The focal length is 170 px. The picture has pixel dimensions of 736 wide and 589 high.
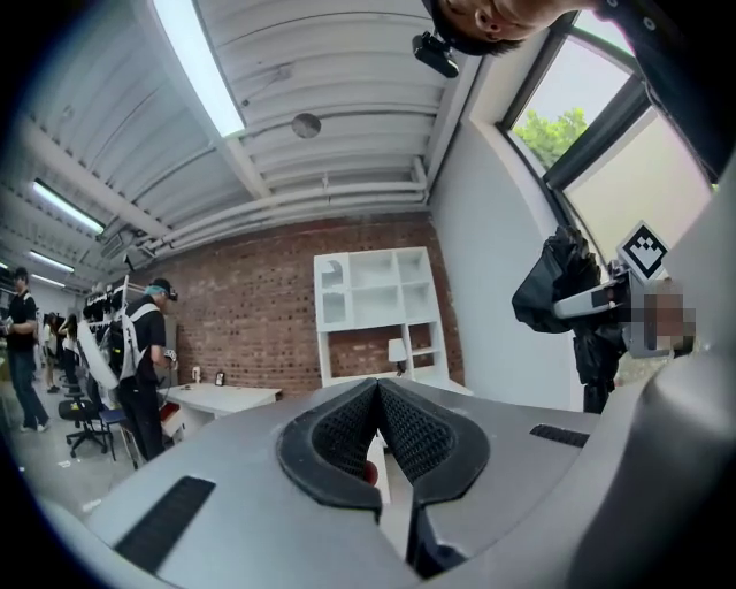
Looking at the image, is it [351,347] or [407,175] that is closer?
[351,347]

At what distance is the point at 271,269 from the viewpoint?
5.866ft

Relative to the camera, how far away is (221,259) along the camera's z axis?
5.934 feet

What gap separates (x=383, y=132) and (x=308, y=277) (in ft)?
5.379

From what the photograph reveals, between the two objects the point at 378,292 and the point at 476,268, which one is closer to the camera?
the point at 476,268

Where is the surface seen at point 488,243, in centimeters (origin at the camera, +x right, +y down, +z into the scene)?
(84.5, -36.3, 113.8)

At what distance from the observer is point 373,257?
5.280ft

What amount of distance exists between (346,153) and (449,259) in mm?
1547

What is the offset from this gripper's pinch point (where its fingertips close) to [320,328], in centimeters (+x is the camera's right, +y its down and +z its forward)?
(-43.5, 23.6, 122.7)

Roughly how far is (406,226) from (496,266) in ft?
3.826

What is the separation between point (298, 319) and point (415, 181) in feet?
6.494

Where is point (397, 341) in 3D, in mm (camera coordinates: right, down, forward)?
(195, 413, 1430)

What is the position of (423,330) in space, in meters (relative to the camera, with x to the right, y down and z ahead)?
(0.480, 0.375, 1.634)

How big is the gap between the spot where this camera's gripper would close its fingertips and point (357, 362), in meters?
1.609

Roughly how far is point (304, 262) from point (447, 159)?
1845 mm

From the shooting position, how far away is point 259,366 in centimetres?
153.5

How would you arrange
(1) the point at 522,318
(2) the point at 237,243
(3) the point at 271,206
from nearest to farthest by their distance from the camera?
(1) the point at 522,318, (3) the point at 271,206, (2) the point at 237,243

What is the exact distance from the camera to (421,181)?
1.564 metres

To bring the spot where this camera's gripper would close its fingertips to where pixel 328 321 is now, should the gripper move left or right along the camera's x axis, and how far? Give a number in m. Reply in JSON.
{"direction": "left", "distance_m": 0.373}

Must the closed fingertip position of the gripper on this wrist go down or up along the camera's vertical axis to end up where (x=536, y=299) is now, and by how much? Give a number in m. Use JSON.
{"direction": "up", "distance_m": 0.042}

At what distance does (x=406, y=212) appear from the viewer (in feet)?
6.623

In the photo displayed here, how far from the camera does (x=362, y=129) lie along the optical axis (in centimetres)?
127.2

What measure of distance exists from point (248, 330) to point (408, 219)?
2.216 metres

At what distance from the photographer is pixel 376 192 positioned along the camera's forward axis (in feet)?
5.619

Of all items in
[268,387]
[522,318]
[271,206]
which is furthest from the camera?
[271,206]

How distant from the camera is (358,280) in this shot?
1711 millimetres
